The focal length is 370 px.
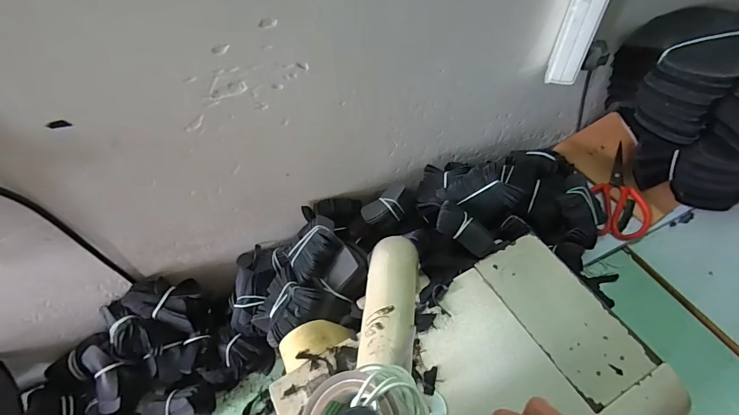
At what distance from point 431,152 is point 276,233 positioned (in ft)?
0.838

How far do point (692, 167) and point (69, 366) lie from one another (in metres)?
0.916

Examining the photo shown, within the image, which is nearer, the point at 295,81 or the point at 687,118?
the point at 295,81

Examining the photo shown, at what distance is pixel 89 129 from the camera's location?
1.089ft

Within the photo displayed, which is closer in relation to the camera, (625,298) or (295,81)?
(295,81)

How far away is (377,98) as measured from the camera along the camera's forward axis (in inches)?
17.39

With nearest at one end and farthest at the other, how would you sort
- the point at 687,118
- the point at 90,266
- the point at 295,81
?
1. the point at 295,81
2. the point at 90,266
3. the point at 687,118

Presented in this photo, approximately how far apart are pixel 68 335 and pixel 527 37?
70.4 cm

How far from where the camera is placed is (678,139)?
1.746 feet

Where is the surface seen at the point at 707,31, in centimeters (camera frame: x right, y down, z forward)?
(49.1, -25.5, 51.8)

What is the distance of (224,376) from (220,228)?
18.9cm

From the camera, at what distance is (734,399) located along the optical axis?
43.1cm

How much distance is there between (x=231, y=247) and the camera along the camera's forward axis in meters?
0.516

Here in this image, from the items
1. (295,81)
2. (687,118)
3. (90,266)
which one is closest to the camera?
(295,81)

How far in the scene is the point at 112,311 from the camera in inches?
18.82

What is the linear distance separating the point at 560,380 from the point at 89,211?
1.600 ft

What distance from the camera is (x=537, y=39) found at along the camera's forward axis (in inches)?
18.72

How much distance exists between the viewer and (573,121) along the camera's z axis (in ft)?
2.128

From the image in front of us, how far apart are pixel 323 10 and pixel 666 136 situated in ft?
1.747

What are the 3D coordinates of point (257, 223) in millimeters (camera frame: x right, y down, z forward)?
(-151, 22, 510)

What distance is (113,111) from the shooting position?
335mm

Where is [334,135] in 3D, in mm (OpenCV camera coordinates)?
(-41, -87, 454)

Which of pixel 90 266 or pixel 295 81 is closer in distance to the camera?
pixel 295 81
